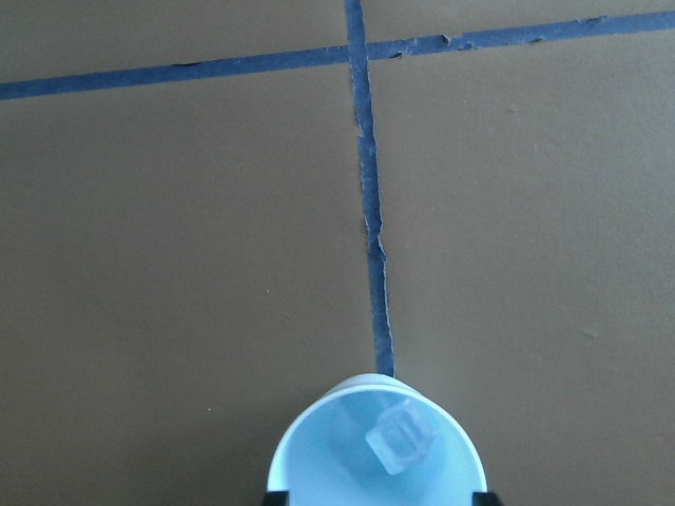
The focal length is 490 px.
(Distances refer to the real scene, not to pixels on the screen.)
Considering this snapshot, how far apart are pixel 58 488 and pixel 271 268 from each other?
6.52 inches

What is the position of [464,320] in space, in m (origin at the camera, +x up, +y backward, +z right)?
(-0.037, -0.259, 0.067)

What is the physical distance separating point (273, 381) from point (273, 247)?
0.072m

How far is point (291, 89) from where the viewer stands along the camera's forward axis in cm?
27.2

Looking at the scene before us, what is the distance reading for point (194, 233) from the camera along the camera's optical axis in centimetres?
26.9

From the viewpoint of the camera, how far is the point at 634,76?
0.263 meters

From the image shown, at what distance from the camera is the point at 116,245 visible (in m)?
0.271

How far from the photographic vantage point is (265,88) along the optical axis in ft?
0.895

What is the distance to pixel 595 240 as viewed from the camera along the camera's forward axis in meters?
0.258

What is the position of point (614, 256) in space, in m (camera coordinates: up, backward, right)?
(-0.003, -0.257, 0.145)

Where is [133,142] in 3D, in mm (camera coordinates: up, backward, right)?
(61, -274, -116)

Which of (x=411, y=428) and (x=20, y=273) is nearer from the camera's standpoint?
(x=411, y=428)

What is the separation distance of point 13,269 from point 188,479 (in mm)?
152

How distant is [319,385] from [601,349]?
0.489 ft

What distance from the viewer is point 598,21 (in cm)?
26.7

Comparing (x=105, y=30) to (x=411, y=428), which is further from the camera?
(x=105, y=30)

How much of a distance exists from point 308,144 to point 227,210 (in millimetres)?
58

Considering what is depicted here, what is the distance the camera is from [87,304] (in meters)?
0.269

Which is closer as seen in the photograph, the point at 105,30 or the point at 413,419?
the point at 413,419

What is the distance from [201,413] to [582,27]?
29.5cm

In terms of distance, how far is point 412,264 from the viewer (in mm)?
262
